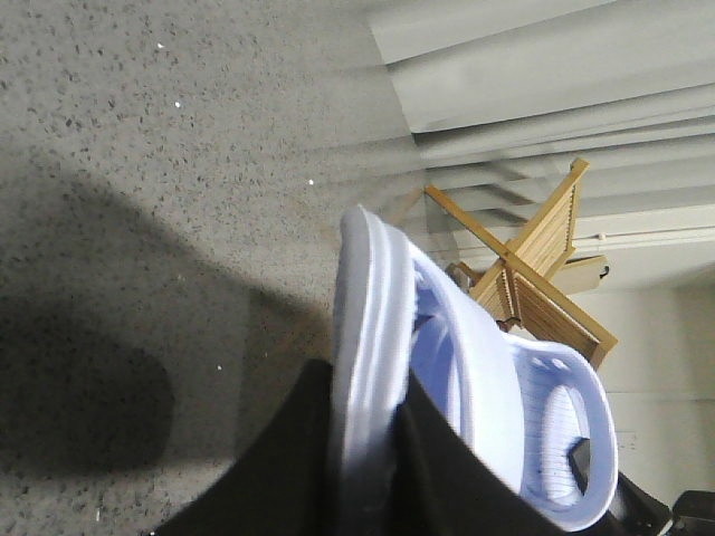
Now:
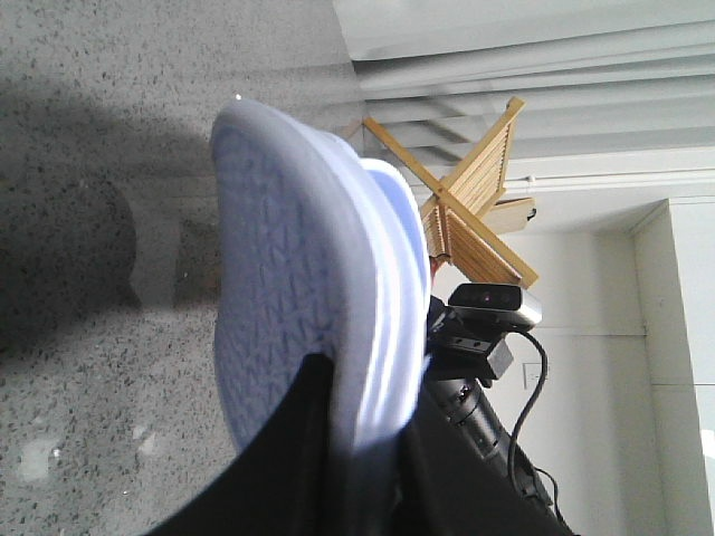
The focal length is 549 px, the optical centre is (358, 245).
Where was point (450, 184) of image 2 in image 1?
[516, 247]
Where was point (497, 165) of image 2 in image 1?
[564, 225]
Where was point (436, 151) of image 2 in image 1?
[499, 213]
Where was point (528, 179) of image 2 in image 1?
[599, 236]
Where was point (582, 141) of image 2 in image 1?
[654, 197]
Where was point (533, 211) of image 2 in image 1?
[606, 269]
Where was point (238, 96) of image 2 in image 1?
[311, 181]
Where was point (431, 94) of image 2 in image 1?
[492, 159]
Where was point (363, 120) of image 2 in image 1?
[425, 187]
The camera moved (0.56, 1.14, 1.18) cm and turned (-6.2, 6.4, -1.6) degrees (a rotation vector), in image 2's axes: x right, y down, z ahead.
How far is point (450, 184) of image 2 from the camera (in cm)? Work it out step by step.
Match in image 1: (516, 247)
Lens distortion: small
Without the rotation = (516, 247) rotated by (6.2, -6.4, 1.6) degrees = (453, 192)
Parallax in y = 192 - 184 = 8 px, too small to triangulate
Estimated depth ≈ 97.9 cm
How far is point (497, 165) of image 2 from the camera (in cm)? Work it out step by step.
Match in image 1: (564, 225)
Lens distortion: small
Without the rotation = (564, 225) rotated by (6.2, -6.4, 1.6) degrees = (499, 172)
Parallax in y = 172 - 165 = 7 px, too small to triangulate
Estimated depth ≈ 124.7 cm
